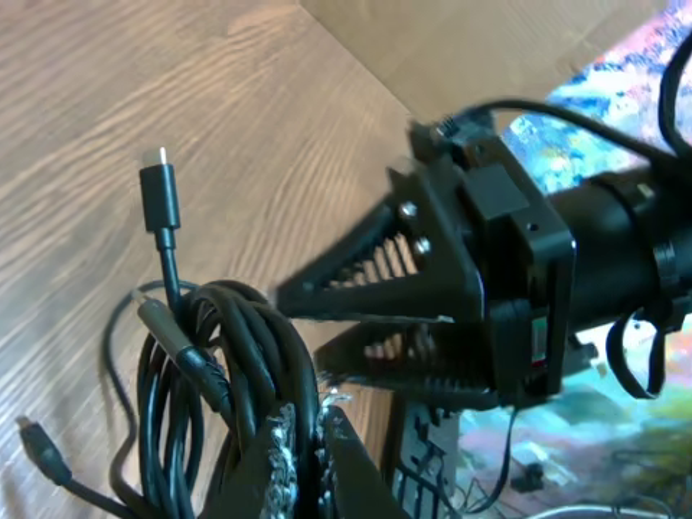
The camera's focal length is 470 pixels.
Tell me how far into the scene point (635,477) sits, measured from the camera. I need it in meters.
1.460 meters
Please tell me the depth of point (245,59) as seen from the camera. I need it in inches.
23.3 inches
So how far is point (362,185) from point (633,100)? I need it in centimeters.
53.6 centimeters
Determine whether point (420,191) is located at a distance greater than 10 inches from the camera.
nope
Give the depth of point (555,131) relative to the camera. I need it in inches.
34.6 inches
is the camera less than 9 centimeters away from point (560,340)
nope
